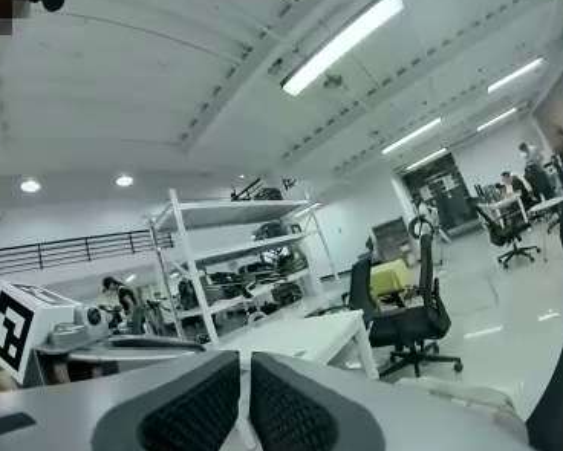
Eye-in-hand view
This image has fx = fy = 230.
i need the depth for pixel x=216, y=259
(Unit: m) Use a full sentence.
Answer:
Pixel x=216, y=259 appears at a camera distance of 2.10 m.
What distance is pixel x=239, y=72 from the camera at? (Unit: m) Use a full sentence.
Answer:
Pixel x=239, y=72 sits 1.90 m from the camera.
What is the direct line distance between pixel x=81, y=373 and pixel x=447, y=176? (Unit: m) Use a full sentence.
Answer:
The real-world distance between pixel x=81, y=373 and pixel x=447, y=176 is approximately 6.41 m.
